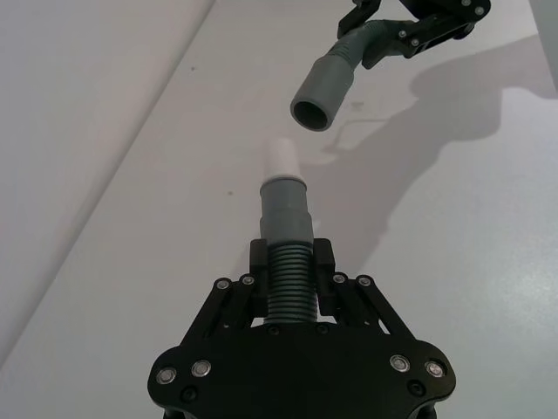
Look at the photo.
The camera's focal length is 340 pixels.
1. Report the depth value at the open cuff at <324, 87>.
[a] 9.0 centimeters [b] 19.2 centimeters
b
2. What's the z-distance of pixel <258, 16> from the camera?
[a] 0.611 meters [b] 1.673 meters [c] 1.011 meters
a
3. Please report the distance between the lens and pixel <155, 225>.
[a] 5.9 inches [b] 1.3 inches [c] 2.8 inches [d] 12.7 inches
d
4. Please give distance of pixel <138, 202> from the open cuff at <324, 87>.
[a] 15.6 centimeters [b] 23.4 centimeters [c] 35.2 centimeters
b
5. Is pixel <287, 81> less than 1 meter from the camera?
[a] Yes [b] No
a
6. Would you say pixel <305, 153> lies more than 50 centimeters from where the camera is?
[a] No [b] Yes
a
